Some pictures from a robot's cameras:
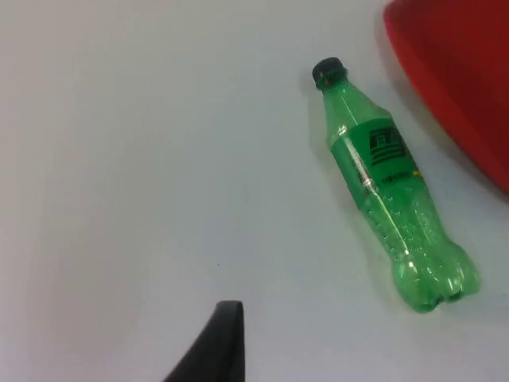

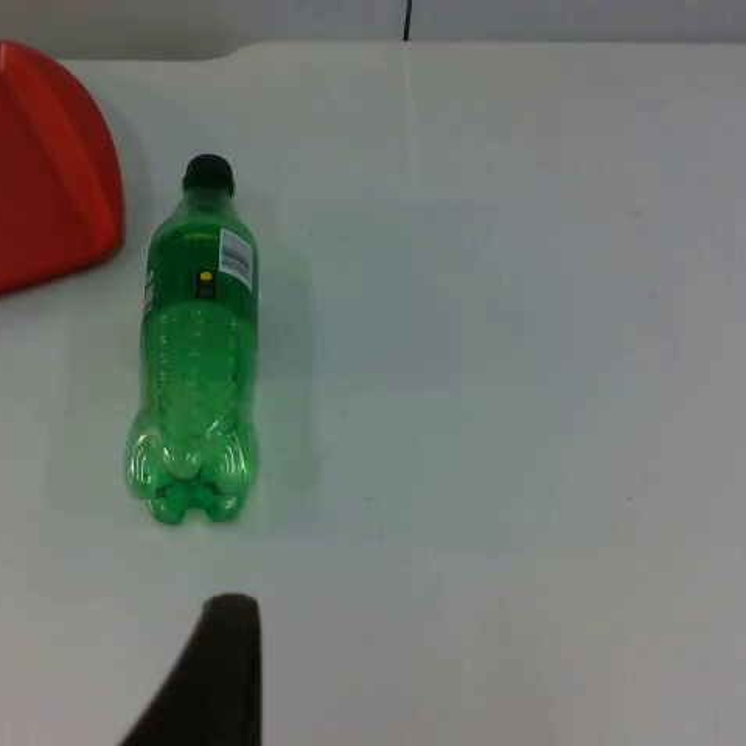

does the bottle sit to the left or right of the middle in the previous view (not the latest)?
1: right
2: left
1
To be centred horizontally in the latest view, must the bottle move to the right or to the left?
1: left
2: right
2
